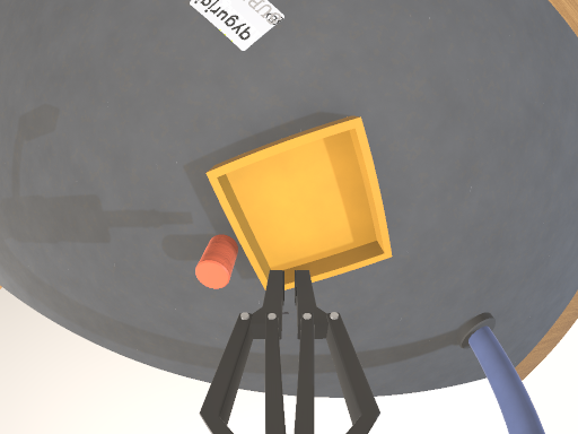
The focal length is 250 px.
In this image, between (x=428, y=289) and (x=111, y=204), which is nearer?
(x=111, y=204)

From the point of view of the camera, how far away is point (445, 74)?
20.2cm

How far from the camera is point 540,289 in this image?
351mm

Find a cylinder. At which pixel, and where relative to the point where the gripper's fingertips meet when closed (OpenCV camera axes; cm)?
(217,261), offset (-7.0, 0.0, 5.8)

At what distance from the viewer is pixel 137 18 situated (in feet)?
0.57

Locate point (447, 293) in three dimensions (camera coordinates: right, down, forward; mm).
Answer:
(250, 120, 329)

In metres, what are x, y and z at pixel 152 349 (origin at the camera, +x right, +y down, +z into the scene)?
(-0.264, 0.257, 0.390)

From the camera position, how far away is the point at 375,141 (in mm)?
237

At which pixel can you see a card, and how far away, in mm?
[239, 18], 184 mm

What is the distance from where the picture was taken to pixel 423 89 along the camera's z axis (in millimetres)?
212

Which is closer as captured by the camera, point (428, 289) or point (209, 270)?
point (209, 270)

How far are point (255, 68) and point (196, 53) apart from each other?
0.205 ft

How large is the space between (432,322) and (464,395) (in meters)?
0.55

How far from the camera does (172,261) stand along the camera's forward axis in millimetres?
299

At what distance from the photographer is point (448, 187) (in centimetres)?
25.6

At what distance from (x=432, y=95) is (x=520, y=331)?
2.205ft

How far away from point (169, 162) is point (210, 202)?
0.209ft

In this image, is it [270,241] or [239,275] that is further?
[239,275]

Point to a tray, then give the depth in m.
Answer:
(306, 202), 0.262 m

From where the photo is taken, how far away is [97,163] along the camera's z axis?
0.791 feet
